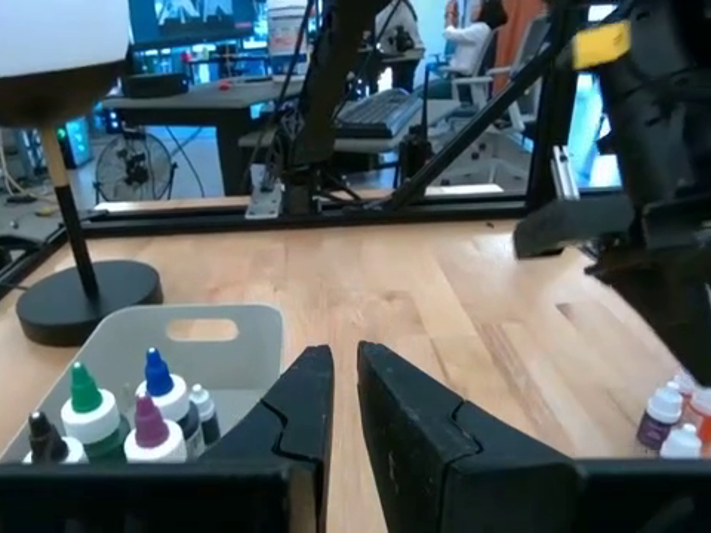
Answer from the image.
Which direction would be a mistaken instruction for sliding from the bottle at 95,424 over to the white cap at 685,437 in this image, left or right?
=> left
Splitting the image with a vertical line between the bottle at 95,424 and the white cap at 685,437, is the bottle at 95,424 in the right or left part?
=> left
